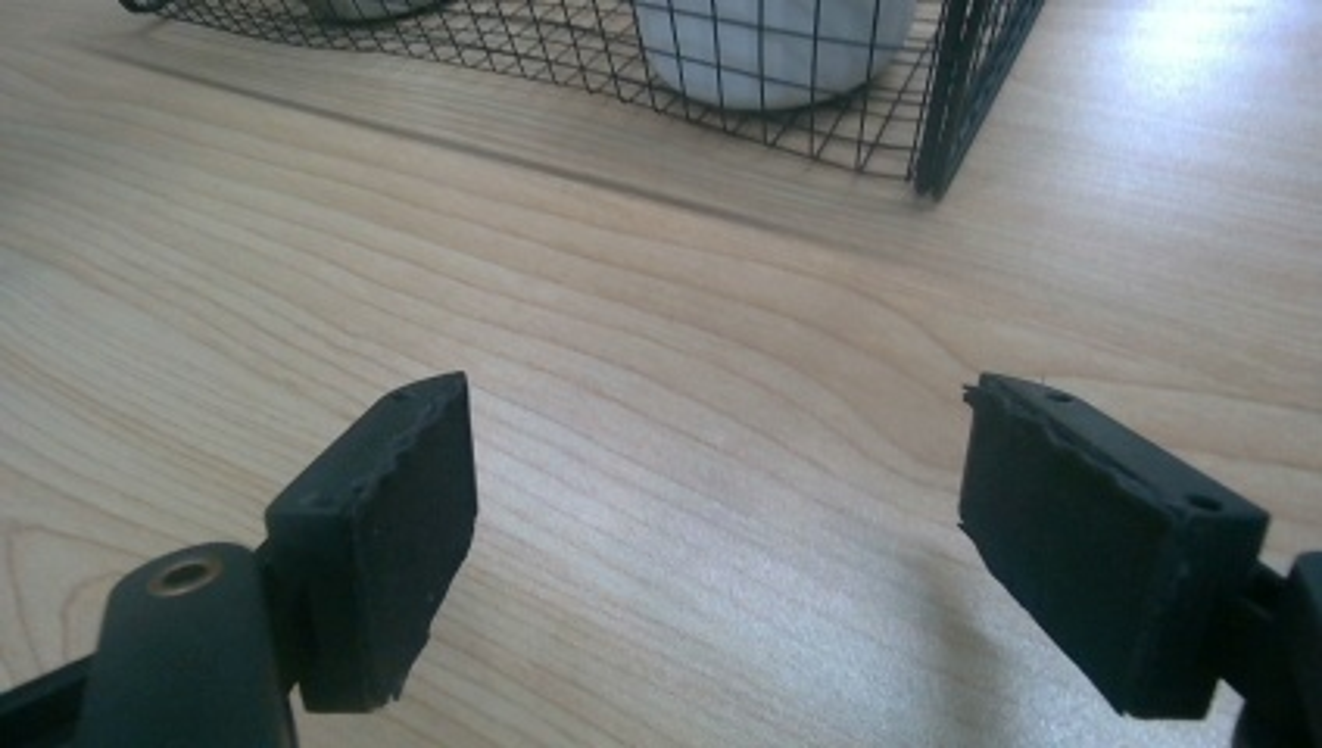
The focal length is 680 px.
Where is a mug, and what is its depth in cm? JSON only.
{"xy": [771, 38], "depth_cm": 17.7}
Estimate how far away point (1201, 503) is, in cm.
6.2
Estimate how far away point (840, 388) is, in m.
0.142
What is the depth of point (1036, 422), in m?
0.080
